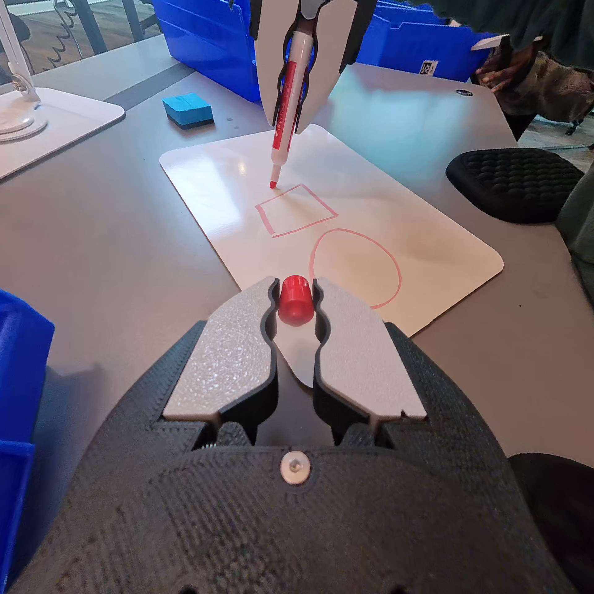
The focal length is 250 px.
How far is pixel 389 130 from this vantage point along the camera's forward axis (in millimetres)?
382

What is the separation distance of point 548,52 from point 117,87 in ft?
3.007

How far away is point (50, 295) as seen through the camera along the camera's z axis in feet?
0.585

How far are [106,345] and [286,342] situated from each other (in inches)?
4.57

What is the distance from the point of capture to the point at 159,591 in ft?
0.119

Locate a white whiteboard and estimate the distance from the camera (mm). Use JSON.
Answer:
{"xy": [418, 205], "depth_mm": 273}

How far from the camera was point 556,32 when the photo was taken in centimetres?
27.1

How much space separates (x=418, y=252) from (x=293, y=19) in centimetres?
20.8

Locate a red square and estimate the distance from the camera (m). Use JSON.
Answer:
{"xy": [321, 205], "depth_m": 0.260}

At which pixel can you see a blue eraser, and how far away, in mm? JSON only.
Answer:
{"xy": [188, 109], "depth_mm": 321}

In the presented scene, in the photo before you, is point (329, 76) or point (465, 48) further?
point (465, 48)

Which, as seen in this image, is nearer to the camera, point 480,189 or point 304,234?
point 304,234

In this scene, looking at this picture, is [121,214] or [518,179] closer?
[121,214]

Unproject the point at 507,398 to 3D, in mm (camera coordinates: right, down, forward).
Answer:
(138, 66, 163)

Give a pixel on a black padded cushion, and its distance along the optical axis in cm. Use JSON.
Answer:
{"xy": [511, 183], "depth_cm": 27.9}

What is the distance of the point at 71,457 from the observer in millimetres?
128

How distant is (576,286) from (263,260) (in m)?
0.282

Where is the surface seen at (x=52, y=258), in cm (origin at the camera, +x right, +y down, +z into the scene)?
(-19.3, -3.0, 19.7)

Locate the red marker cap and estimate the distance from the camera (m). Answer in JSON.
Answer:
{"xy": [295, 302], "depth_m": 0.119}

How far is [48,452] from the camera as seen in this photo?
0.128 meters

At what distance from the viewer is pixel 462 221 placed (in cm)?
26.7

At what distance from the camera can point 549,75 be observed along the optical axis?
617 millimetres
